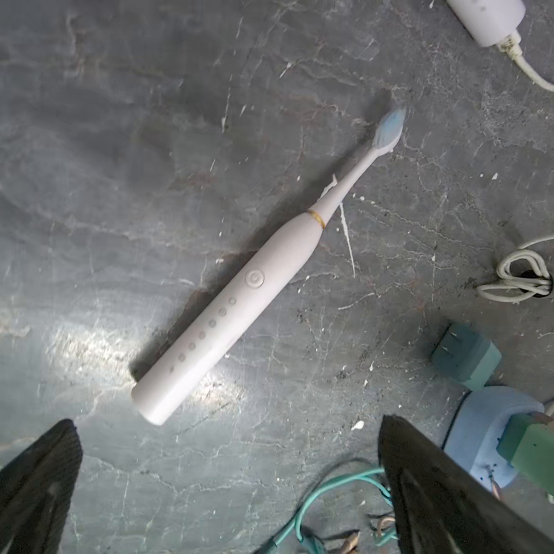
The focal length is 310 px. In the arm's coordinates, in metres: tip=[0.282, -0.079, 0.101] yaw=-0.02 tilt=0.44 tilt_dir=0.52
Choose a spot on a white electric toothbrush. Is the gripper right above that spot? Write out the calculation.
White electric toothbrush: pixel (172, 377)
Where the gripper would land: (171, 320)
Error right in the image ~ -0.005 m
Error up in the image ~ -0.021 m
Image right, in the arm's axes = (cos(yaw), sin(yaw)) = (cos(-0.02), sin(-0.02)) = (1.000, -0.020)
Image up, in the arm's axes = (-sin(yaw), cos(yaw)) = (0.020, 1.000)
Move = error right * image right + error up * image up = -0.005 * (1.000, -0.020) + (-0.021) * (0.020, 1.000) = (-0.005, -0.021) m
New position = tip + move = (0.282, -0.079) + (-0.005, -0.021) = (0.277, -0.100) m
Distance to move = sqrt((-0.005)**2 + (-0.021)**2) = 0.022 m
Lined up (within 0.02 m)? 0.022 >= 0.02, so no
